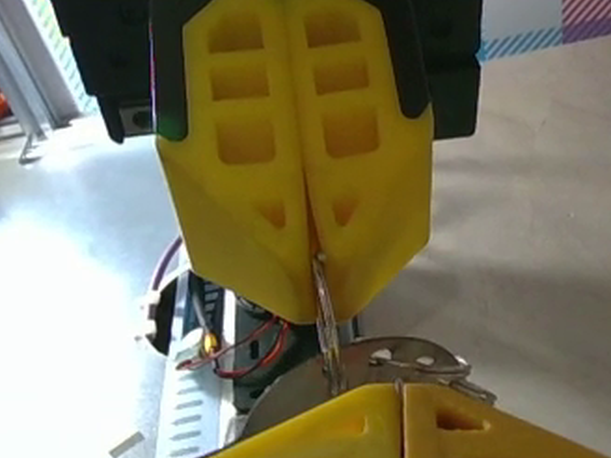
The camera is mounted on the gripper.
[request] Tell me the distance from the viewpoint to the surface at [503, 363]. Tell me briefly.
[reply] The distance from the camera to the surface at [503, 363] is 456 millimetres.
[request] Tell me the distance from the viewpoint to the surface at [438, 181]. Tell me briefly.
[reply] The distance from the camera to the surface at [438, 181] is 594 millimetres.
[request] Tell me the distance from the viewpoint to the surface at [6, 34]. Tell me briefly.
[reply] The distance from the camera to the surface at [6, 34] is 724 millimetres.
